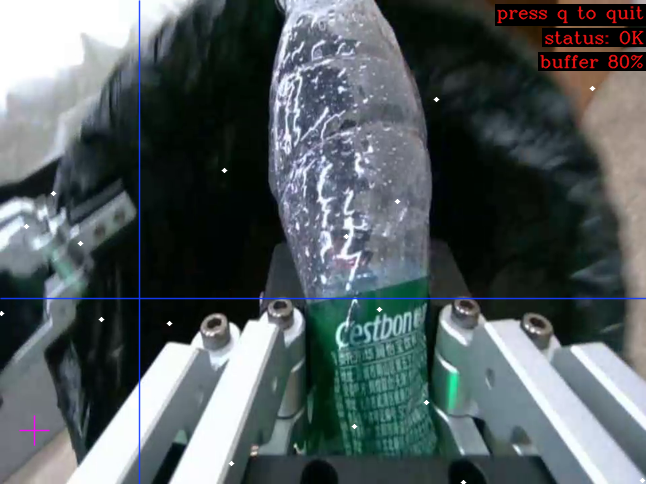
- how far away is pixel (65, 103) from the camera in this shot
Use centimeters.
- ~45.3 centimeters
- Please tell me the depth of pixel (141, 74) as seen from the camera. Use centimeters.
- ~16.5 centimeters
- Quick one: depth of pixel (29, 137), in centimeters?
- ~44.4 centimeters
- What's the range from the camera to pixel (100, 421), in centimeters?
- ~17.6 centimeters
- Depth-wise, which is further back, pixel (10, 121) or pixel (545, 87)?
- pixel (10, 121)
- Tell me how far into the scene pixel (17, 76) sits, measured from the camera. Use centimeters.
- ~40.7 centimeters
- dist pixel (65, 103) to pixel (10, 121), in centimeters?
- ~6.3 centimeters
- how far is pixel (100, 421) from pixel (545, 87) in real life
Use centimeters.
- ~25.5 centimeters
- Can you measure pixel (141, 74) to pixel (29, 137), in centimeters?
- ~42.2 centimeters
